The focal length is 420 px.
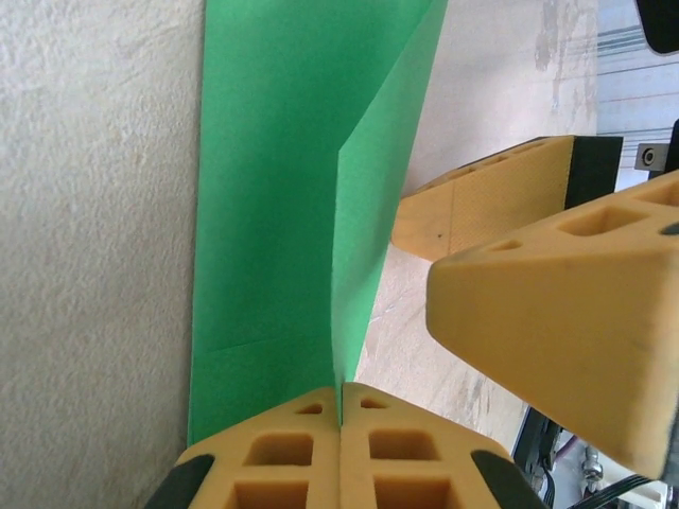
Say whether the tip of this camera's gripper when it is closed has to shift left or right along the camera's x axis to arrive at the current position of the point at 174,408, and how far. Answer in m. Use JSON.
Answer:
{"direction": "left", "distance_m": 0.034}

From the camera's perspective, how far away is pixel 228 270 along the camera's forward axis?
91mm

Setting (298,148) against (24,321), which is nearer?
(24,321)

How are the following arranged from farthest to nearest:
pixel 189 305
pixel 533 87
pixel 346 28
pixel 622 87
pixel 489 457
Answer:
1. pixel 622 87
2. pixel 533 87
3. pixel 346 28
4. pixel 189 305
5. pixel 489 457

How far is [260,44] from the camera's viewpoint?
0.090 metres

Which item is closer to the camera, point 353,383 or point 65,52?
point 65,52

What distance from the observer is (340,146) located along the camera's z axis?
11.4cm

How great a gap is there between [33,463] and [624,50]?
581mm

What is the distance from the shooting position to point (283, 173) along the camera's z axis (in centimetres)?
10.0

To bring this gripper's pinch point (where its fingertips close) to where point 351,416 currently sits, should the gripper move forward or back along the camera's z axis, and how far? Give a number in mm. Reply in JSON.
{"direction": "back", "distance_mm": 19}

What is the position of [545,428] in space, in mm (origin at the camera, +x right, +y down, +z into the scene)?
(174, 146, 339)

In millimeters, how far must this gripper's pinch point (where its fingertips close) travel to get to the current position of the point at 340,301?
28

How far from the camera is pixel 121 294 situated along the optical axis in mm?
74

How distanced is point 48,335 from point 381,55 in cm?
10.9

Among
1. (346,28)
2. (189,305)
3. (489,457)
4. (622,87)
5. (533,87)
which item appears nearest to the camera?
(489,457)

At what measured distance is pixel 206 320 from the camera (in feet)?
0.288

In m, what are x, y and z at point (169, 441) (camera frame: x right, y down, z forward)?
(-0.034, 0.039, 0.084)

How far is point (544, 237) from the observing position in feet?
0.225

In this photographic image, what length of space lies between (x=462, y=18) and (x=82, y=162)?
0.534 feet

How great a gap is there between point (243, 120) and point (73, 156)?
0.115 ft

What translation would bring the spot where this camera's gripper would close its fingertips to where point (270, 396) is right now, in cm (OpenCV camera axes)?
(-1.7, 0.2, 1.0)

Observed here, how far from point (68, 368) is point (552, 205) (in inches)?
5.41

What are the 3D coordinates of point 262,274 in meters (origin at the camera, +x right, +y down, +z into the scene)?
(-0.017, 0.005, 0.099)

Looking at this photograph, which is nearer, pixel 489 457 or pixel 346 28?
pixel 489 457

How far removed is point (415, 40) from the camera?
0.136 metres

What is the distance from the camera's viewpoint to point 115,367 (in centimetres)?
7.4

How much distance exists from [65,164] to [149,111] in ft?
0.057
